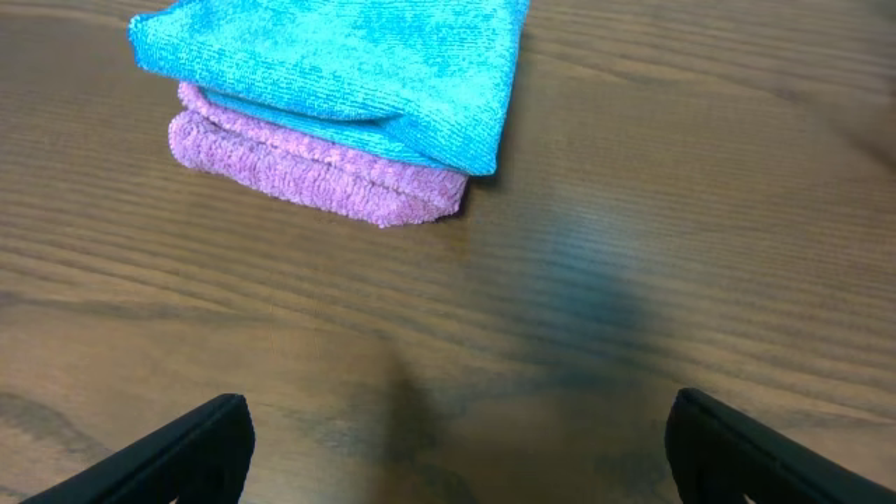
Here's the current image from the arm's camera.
[request] Which way, and how far, should the hand shift sideways to be centered on the purple cloth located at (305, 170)? In mm, please.
[reply] left by 68
[request] Depth reading at the purple cloth? In mm, please.
[reply] 215
[request] Up or down, and how much, to bring the fingers in line with the purple cloth in the wrist camera picture? In mm, please.
[reply] up by 13
